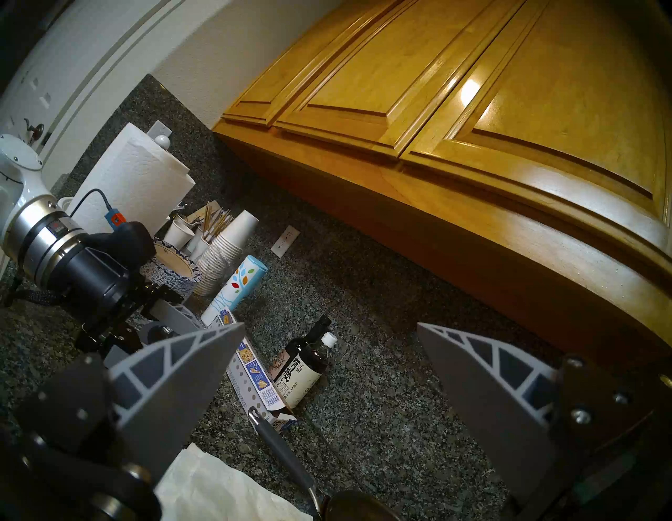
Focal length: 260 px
<question>distance from camera to the surface at (374, 412)? A rough figure will do. Say it as you would aloud.</question>
<answer>fifty-two centimetres</answer>
<question>Is it the case that the napkins at (217, 488) lies farther from the camera than the surface at (118, 57)? Answer yes or no.</question>
<answer>no</answer>
<question>Would you say the surface at (511, 379) or the surface at (91, 204) is farther from the camera?</question>
<answer>the surface at (91, 204)</answer>
<question>what is distance of the surface at (298, 77) to the camera
A rough figure will do. Say it as you would aloud.</question>
<answer>seventy-two centimetres</answer>
